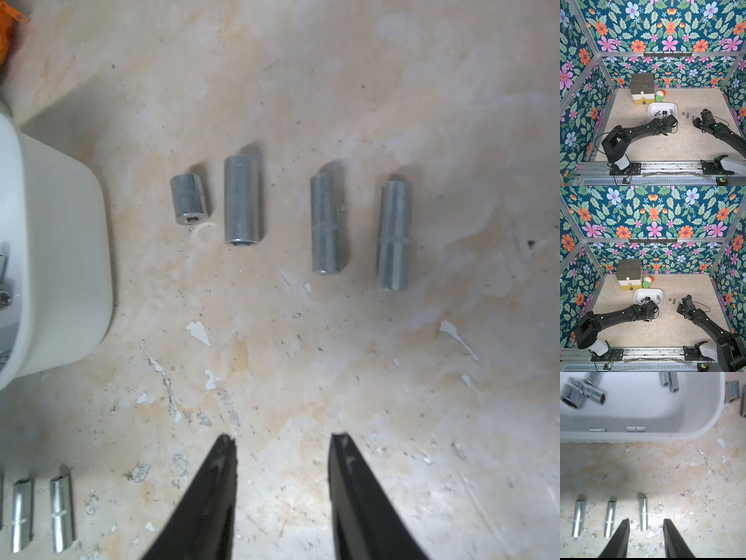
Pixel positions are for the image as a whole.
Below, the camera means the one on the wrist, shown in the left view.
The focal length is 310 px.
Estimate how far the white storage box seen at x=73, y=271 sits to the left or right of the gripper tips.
13 cm to the left
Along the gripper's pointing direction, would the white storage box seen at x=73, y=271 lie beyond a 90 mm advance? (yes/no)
yes
